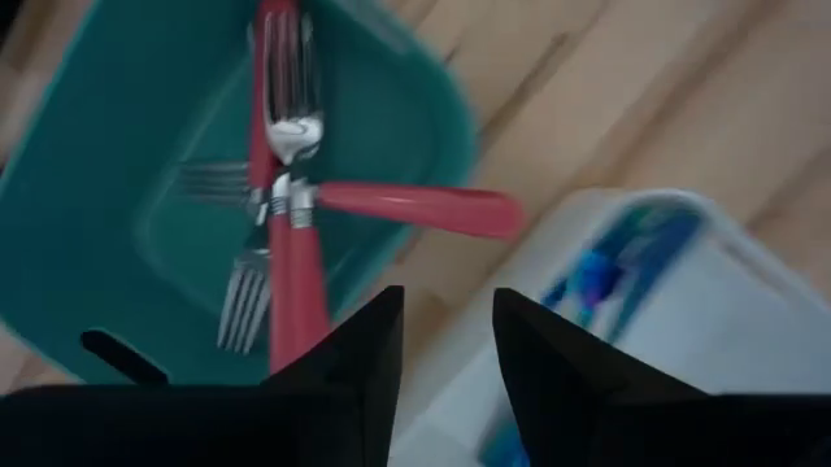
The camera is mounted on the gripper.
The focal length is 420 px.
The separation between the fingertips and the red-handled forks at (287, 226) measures 0.13 metres.
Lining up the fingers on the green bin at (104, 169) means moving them 0.16 metres left and 0.02 metres up.
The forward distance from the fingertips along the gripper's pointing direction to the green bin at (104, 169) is 0.10 metres.
